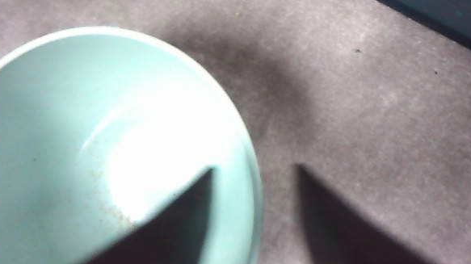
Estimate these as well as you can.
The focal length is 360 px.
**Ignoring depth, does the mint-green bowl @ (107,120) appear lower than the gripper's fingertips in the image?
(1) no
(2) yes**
(1) no

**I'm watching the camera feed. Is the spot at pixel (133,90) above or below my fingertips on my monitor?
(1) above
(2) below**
(1) above

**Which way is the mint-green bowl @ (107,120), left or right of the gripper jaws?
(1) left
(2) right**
(1) left

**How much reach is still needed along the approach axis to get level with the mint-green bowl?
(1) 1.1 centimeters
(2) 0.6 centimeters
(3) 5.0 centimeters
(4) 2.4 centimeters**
(3) 5.0 centimeters

